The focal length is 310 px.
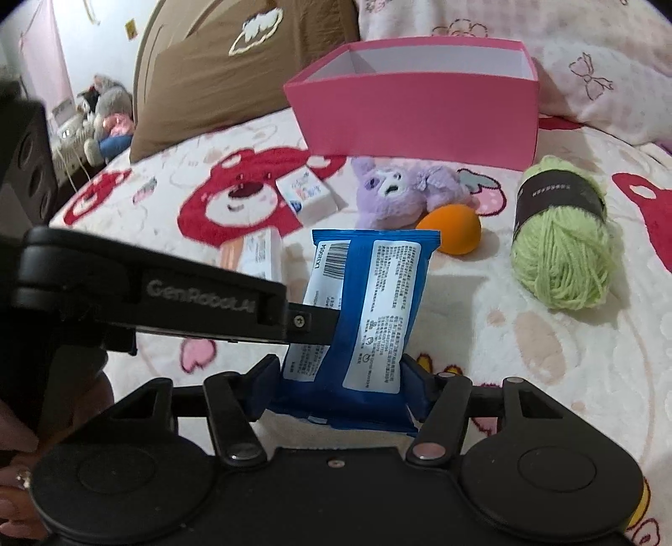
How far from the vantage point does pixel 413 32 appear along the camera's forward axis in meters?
0.37

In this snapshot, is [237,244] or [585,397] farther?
[237,244]

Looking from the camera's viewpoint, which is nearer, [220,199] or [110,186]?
[220,199]

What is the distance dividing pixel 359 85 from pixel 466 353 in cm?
28.1

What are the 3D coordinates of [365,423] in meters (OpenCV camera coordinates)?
(0.013, 0.054, 0.121)

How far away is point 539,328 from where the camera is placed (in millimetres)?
176

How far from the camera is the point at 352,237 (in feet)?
0.52

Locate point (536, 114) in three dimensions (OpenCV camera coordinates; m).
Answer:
(0.195, -0.170, 0.217)

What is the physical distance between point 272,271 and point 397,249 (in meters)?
0.12

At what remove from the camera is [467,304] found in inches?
8.03

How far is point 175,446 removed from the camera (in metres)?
0.06

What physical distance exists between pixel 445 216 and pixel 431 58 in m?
0.34

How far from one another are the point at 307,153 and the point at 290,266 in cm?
21.2

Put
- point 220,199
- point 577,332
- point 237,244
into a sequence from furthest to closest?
point 220,199
point 237,244
point 577,332

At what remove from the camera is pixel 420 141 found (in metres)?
0.31

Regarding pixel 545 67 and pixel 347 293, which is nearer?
pixel 347 293

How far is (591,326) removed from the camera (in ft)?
0.53

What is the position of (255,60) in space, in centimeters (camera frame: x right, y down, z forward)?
(-15.3, -45.9, 48.3)

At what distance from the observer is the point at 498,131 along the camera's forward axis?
25.5 centimetres

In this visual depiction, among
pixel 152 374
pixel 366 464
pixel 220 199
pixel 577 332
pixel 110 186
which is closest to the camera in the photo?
pixel 366 464

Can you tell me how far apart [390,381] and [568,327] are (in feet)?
0.47

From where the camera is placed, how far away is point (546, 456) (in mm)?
47

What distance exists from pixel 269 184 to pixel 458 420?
1.212 ft
